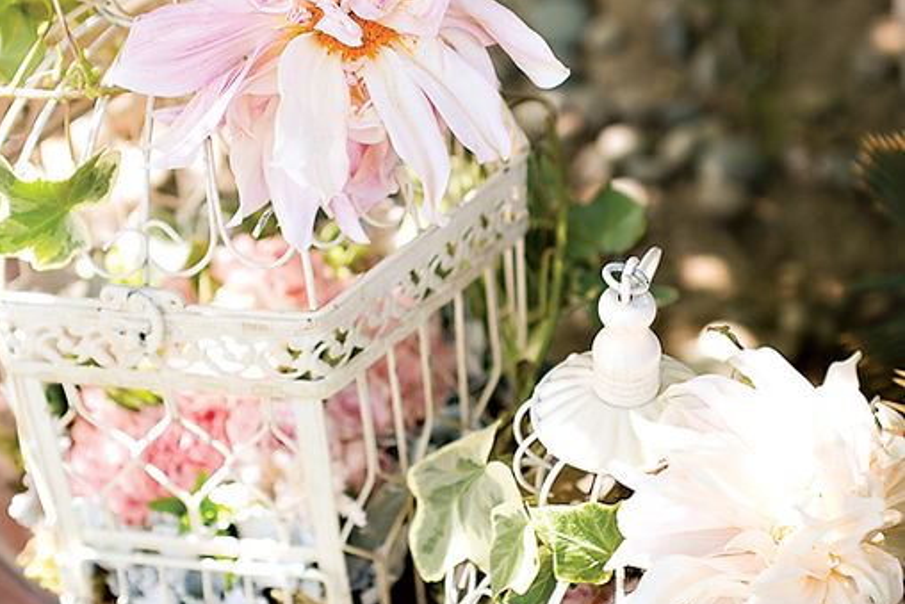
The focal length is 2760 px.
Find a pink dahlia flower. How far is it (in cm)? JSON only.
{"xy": [339, 16], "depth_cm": 87.1}
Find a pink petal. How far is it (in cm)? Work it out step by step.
Pixel: (408, 122)
Edges: (378, 54), (439, 209)
Span in pixels = √((439 − 378)² + (209 − 54)²) = 167 px
Physical span ≈ 5.4 cm
Depth = focal length × physical span ÷ span in pixels = 2760 × 5.4 ÷ 167 = 89.2 cm
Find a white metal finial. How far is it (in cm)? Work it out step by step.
Pixel: (608, 376)
Edges: (574, 465), (658, 248)
Span in pixels = √((658 − 574)² + (465 − 248)²) = 233 px
Physical span ≈ 7.8 cm
Depth = focal length × physical span ÷ span in pixels = 2760 × 7.8 ÷ 233 = 92.4 cm
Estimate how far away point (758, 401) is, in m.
0.900
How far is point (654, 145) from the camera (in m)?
1.777
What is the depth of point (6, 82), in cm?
99.7
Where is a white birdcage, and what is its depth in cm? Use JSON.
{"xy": [259, 369], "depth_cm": 98.0}
